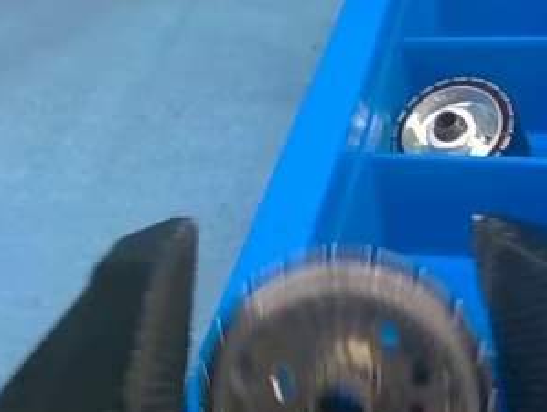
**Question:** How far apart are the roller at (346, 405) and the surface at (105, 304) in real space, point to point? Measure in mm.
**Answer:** ~35 mm.

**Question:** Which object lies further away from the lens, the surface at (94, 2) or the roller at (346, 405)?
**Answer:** The surface at (94, 2).

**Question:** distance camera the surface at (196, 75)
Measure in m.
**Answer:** ~0.314 m.

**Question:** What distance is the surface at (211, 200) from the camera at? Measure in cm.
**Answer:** ~25.1 cm.

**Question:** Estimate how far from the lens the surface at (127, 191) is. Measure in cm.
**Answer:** ~26.5 cm.

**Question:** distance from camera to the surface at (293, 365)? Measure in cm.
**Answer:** ~9.5 cm.

